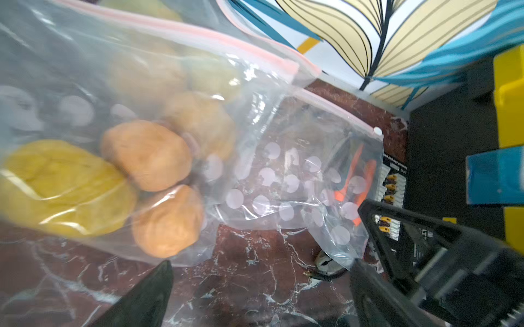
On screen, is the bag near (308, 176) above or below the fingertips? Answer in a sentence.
In the 2D image, the bag near (308, 176) is above the fingertips.
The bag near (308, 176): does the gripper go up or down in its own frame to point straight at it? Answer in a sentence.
Go down.
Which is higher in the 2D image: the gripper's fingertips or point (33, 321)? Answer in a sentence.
The gripper's fingertips are higher in the 2D image.
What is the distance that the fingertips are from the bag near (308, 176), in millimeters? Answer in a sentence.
The gap is 211 millimetres.
